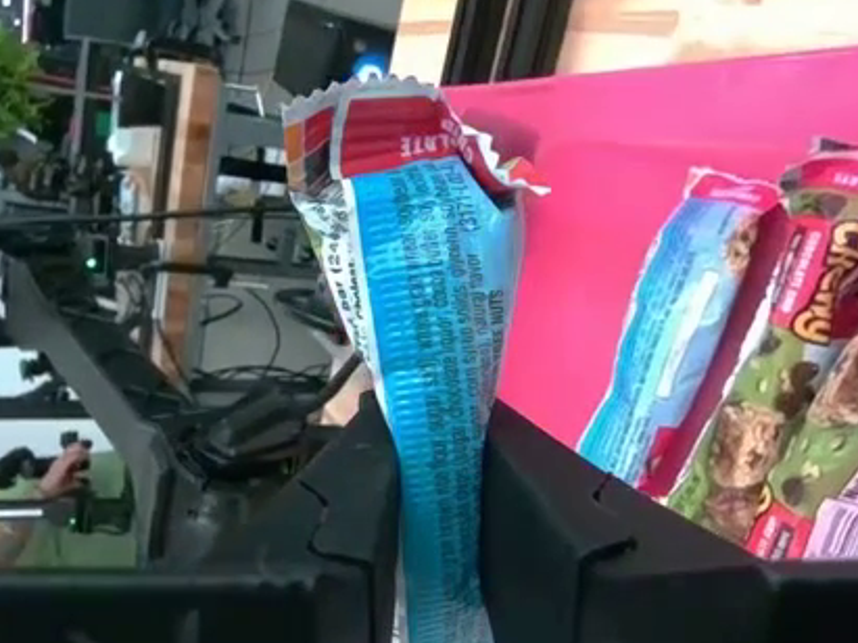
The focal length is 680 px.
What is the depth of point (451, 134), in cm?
8.3
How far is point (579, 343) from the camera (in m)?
0.296
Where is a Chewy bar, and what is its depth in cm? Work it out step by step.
Pixel: (698, 259)
Endpoints: (631, 305), (719, 342)
Apparent size = sqrt((719 - 631)^2 + (342 - 305)^2) = 95 px
Actual size: about 3.2 cm
Depth = focal length * actual size / apparent size = 680 * 3.2 / 95 = 22.9 cm
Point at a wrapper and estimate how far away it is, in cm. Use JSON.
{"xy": [406, 199], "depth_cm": 8.0}
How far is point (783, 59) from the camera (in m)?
0.145
